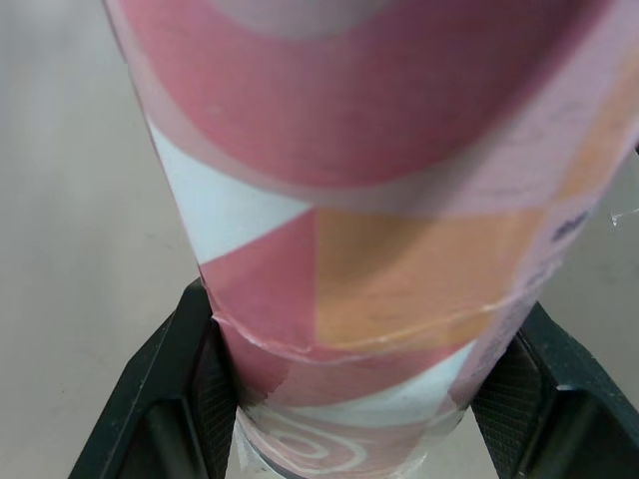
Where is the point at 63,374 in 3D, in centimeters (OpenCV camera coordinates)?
(-7.8, 4.1, 11.7)

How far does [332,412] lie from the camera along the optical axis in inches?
2.46

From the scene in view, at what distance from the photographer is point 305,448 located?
0.240ft

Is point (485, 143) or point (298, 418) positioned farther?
point (298, 418)

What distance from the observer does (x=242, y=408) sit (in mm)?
79

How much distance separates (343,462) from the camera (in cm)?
7.5

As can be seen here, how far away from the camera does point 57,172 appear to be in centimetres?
14.1

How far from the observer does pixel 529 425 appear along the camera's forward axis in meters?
0.06

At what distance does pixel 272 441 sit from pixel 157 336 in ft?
0.11

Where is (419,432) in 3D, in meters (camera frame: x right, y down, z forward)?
(0.017, 0.034, 0.069)

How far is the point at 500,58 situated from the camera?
0.04 meters

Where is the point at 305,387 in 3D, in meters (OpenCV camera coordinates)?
(-0.003, 0.023, 0.060)

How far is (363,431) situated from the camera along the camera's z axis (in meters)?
0.07

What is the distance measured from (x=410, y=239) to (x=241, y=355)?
1.34 inches

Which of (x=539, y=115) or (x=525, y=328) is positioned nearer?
(x=539, y=115)

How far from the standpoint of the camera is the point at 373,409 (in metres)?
0.06

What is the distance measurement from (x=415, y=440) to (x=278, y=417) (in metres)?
0.03

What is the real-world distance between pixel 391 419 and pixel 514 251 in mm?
33

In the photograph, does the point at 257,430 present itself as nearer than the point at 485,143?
No

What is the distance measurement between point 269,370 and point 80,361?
0.290ft

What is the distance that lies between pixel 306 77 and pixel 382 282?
0.094 ft
